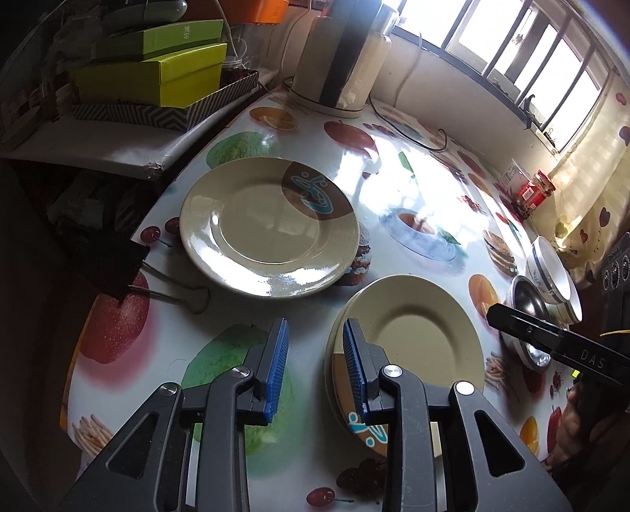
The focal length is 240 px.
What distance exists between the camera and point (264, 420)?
67 millimetres

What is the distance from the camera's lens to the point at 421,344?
17.4 centimetres

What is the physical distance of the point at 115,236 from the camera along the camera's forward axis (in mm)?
157

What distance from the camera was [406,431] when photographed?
2.00 inches

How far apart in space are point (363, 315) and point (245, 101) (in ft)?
1.38

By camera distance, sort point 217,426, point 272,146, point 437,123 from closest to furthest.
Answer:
point 217,426 < point 272,146 < point 437,123

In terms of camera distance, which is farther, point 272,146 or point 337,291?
point 272,146

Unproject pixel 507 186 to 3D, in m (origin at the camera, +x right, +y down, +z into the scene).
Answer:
(0.522, -0.211, 0.470)

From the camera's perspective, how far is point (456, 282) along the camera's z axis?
0.24m

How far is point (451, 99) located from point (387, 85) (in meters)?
0.18

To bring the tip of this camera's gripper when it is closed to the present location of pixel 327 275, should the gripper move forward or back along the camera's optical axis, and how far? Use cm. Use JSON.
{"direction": "forward", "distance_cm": 4.4}

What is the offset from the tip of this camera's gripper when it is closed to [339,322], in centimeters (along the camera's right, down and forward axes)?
(1.7, 0.3, 2.7)

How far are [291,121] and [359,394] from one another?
0.35 m

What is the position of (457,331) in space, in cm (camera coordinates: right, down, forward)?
(12.8, 5.9, 18.2)

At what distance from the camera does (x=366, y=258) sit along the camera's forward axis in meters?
0.22

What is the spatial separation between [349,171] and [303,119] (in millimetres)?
133

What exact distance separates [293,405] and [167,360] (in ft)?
0.29

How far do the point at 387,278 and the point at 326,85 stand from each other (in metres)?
0.33

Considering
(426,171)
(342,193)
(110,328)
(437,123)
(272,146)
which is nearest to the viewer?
(110,328)

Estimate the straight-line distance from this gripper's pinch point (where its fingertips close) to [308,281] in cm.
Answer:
4.6

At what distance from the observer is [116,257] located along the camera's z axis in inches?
5.90

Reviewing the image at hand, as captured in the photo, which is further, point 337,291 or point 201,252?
point 337,291

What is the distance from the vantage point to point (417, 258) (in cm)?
23.6

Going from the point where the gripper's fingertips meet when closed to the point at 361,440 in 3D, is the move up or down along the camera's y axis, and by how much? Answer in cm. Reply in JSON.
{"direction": "down", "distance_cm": 7.0}

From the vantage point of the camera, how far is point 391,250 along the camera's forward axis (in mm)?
230

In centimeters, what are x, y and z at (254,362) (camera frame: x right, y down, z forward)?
(-2.3, 3.8, 8.6)

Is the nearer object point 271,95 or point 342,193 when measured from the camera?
point 342,193
